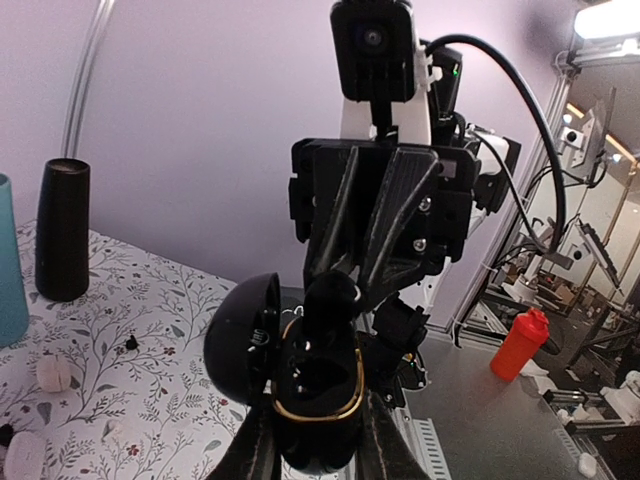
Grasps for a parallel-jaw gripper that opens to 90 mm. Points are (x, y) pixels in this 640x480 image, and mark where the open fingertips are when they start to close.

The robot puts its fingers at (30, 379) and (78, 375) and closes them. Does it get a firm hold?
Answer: Yes

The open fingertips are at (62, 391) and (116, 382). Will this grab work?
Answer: No

